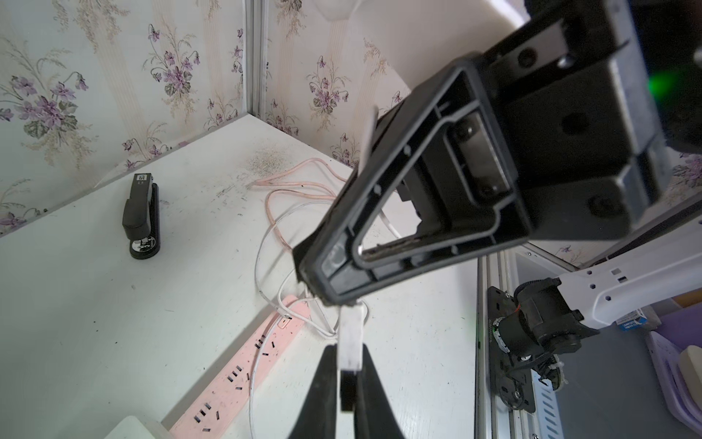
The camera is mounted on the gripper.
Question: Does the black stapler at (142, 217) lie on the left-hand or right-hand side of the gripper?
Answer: left

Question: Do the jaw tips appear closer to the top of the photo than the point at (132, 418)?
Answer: yes

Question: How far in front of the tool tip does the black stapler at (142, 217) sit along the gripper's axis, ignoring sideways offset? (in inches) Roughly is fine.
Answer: 10

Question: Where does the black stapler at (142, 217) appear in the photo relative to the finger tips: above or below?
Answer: above

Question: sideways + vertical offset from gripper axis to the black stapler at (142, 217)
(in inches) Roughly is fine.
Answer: 11 left, 3 down

